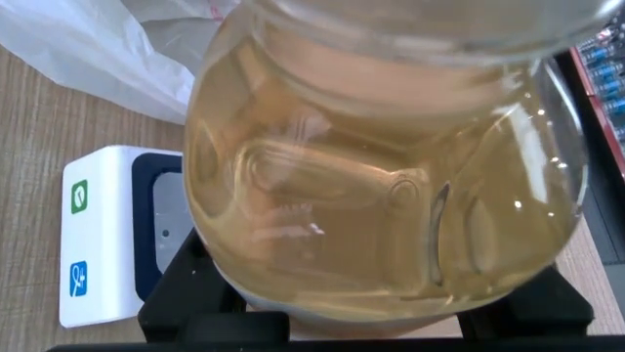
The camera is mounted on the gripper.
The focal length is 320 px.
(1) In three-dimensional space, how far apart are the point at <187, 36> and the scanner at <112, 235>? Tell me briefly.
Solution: Looks like 22 centimetres.
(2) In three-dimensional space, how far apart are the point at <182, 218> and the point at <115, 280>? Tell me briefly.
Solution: Looks like 5 centimetres.
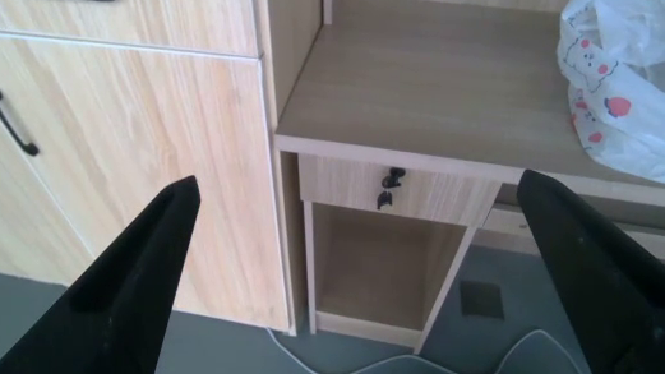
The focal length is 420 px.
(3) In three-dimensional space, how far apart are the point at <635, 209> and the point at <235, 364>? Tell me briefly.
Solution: Looks like 90 centimetres.
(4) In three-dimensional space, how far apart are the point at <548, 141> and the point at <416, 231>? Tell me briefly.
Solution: Looks like 61 centimetres.
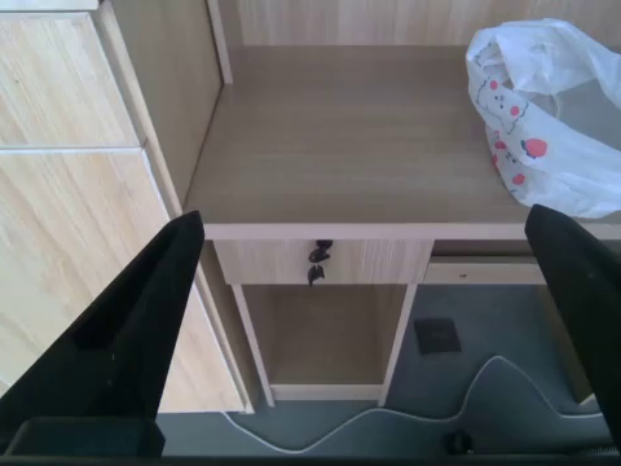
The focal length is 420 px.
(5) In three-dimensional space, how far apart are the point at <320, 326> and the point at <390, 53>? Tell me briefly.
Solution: Looks like 63 centimetres.
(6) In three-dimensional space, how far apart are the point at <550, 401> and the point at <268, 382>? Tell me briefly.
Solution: Looks like 70 centimetres.
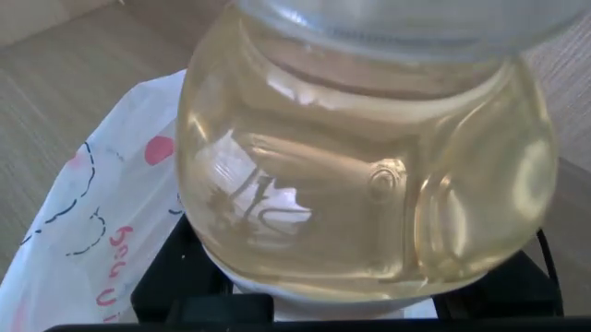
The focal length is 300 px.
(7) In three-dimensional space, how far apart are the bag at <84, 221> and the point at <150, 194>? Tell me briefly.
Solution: Looks like 4 centimetres.
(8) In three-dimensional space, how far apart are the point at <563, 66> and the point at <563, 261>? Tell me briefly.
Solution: Looks like 17 centimetres.
